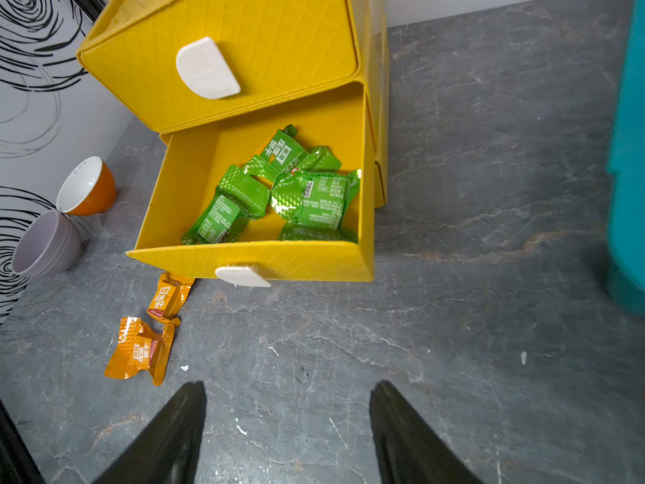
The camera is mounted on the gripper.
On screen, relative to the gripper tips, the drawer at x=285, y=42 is higher.
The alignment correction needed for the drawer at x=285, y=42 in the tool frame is 0.3 centimetres left and 11.4 centimetres up.
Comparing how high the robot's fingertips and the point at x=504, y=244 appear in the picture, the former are lower.
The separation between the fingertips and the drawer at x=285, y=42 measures 17.3 centimetres.
